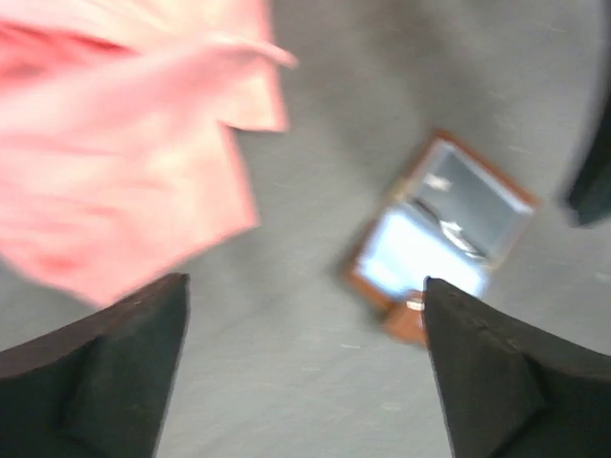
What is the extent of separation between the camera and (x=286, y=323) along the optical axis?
0.323 meters

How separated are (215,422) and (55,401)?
255mm

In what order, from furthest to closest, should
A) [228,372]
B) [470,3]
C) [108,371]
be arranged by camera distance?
[470,3] > [228,372] > [108,371]

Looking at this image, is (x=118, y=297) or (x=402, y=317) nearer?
(x=118, y=297)

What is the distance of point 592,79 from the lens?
40.8cm

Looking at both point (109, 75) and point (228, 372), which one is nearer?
point (109, 75)

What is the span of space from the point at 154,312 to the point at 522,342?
0.090 metres

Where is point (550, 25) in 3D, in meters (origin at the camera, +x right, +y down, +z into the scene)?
(0.223, -0.186, 0.400)

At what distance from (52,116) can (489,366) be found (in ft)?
0.760

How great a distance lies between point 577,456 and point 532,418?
0.48 inches

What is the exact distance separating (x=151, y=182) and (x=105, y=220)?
0.036 meters

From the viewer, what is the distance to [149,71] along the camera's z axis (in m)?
0.263

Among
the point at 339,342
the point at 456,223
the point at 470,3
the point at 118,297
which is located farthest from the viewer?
the point at 470,3

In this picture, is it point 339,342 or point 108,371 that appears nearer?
point 108,371

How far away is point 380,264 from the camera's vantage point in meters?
0.322

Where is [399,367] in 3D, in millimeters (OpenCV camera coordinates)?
(73, 107, 343)

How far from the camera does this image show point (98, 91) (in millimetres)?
239

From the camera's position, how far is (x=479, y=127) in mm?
374

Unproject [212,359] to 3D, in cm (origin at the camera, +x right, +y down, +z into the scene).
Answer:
(-6.4, 9.0, 30.8)

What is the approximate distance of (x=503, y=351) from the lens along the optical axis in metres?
0.088

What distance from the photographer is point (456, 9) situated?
0.375 m

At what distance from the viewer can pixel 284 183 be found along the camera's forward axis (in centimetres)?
32.8

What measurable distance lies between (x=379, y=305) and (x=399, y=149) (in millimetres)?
126
